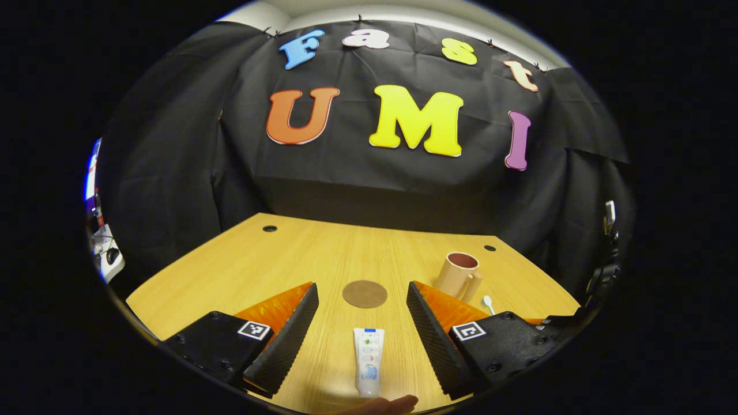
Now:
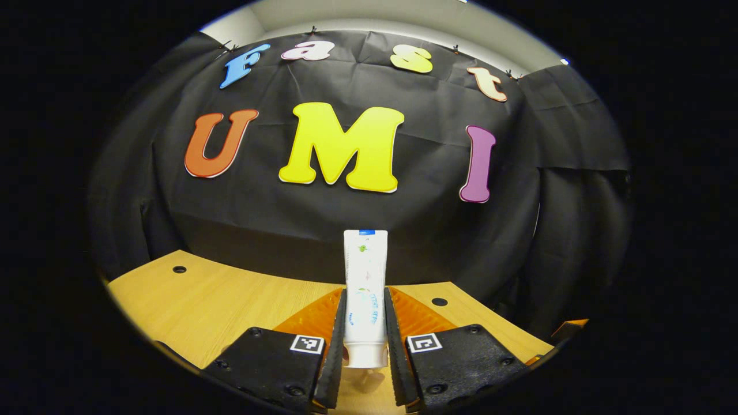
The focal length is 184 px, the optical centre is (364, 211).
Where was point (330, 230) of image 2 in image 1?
[412, 184]
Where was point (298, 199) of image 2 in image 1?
[386, 159]
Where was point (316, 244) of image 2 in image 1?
[402, 194]
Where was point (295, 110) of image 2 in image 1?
[376, 91]
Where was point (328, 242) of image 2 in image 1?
[411, 193]
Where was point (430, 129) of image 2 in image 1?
[481, 111]
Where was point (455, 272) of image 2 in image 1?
[500, 226]
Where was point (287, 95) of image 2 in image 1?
[363, 78]
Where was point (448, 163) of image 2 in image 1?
[496, 138]
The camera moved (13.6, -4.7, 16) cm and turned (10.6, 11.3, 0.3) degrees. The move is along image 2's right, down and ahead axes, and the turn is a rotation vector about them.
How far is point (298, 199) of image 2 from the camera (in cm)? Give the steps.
Match in image 1: (386, 159)
Lens distortion: too large to triangulate
Estimated depth ≈ 48.6 cm
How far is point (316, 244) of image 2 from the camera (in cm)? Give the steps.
Match in image 1: (402, 194)
Lens distortion: small
Corrected for the turn = (402, 194) rotated by (-10.6, -11.3, -0.3) degrees = (365, 228)
Parallax in x = 365 - 316 = 49 px
Pixels from centre = 365 - 364 = 1 px
Depth = (focal length * move right - pixels from centre * move ahead) / parallax = (184 * 13.6 - 1 * 16) / 49 = (2502.4 - 16) / 49 = 2486.4 / 49 = 50.7 cm
